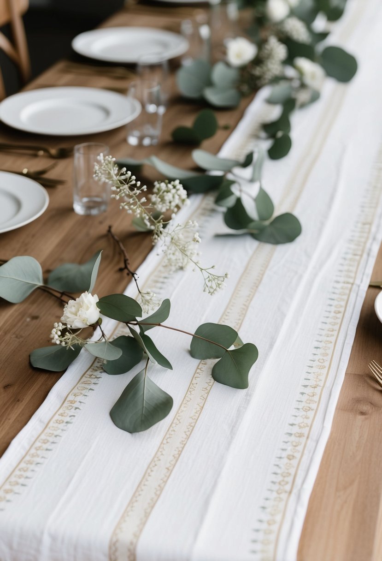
<question>From the image, estimate how long the clear drinking glass seen at 85,181 really is. In meters, please.</question>
<answer>~0.11 m</answer>
<question>How broad is the clear drinking glass seen at 85,181? In meters, please.</question>
<answer>~0.05 m</answer>
<question>Distance, the baby's breath sprig seen at 156,220 to the clear drinking glass seen at 85,181? In meters, please.</question>
<answer>~0.19 m</answer>
<question>What's the real length of the plate rim seen at 127,27, longest dimension? In meters, please.</question>
<answer>~0.25 m</answer>
